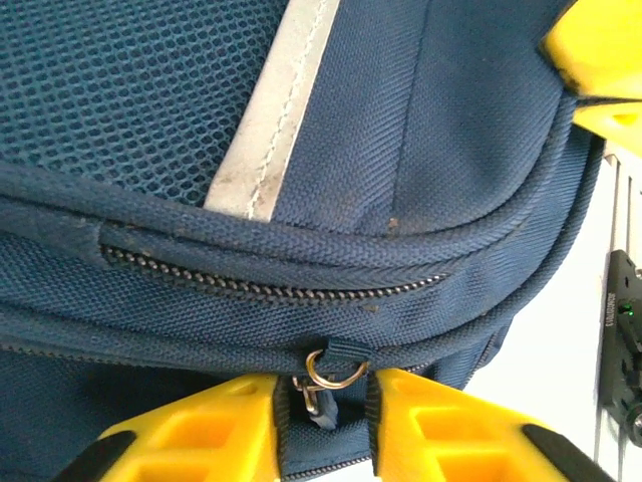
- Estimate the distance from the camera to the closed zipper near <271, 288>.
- Roughly 63 mm from the viewpoint.
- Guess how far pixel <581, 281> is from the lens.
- Somewhere near 363 mm.
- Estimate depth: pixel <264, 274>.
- Looks like 61 mm.
